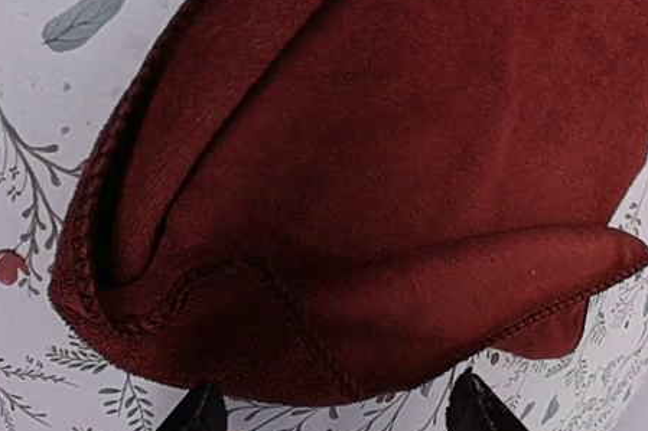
**Depth reading at the red towel seen at (362, 167)? Use a full sentence.**
From the viewpoint of this photo, the red towel seen at (362, 167) is 15.8 centimetres away.

**which direction should the robot hand go, and how much, to face the red towel seen at (362, 167) straight on
Use a full sentence.**
To face the red towel seen at (362, 167) head-on, the hand should translate 0.9 centimetres right and 1.4 centimetres up.

